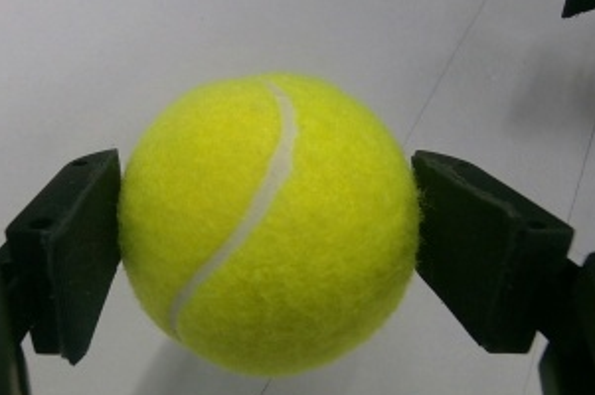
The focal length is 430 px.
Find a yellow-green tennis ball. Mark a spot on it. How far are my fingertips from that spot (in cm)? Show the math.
Where the fingertips would meet: pixel (256, 198), depth ≈ 10.8 cm
Yellow-green tennis ball: pixel (269, 214), depth ≈ 6.8 cm
Ahead = object depth - fingertip depth = 6.8 - 10.8 = -4.0 cm
Right of the fingertips ≈ 0.0 cm
Down from the fingertips ≈ 0.4 cm
Straight-line distance = √(ahead² + right² + down²) = √((-4.0)² + 0.0² + 0.4²) = 4.0 cm
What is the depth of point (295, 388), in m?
0.164
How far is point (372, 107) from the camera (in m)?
0.242
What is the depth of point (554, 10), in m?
0.317
